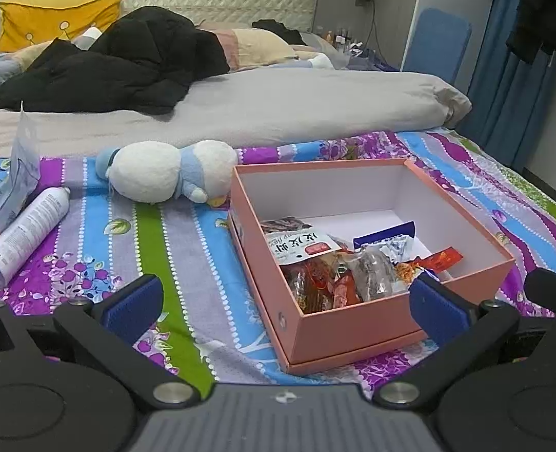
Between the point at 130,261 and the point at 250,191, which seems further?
the point at 250,191

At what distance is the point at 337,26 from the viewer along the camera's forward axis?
2201 mm

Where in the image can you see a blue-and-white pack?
(385, 239)

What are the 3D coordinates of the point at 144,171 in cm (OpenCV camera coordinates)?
(-22.3, -8.7, 61.3)

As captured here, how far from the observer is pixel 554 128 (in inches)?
79.78

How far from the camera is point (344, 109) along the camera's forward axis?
3.260 feet

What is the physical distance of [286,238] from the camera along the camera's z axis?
57.8cm

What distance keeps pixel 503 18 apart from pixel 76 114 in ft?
8.549

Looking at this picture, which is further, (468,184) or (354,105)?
(354,105)

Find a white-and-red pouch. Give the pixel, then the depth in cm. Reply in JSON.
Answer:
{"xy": [301, 247], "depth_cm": 54.5}

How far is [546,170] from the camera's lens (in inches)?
85.17

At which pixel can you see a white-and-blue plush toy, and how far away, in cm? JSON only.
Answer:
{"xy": [170, 170], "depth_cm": 63.3}

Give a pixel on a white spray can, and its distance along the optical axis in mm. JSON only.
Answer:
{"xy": [26, 234], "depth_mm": 507}

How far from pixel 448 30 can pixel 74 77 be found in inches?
72.07

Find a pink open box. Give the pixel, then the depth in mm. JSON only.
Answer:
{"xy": [378, 322], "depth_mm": 421}

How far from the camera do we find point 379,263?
0.536m

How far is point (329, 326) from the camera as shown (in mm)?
396

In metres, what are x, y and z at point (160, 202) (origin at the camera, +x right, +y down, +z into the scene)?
(-0.217, -0.041, 0.686)

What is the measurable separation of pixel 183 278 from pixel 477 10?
8.374ft

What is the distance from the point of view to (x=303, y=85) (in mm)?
1088

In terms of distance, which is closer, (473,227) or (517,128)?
(473,227)

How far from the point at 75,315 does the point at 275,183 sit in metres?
0.565
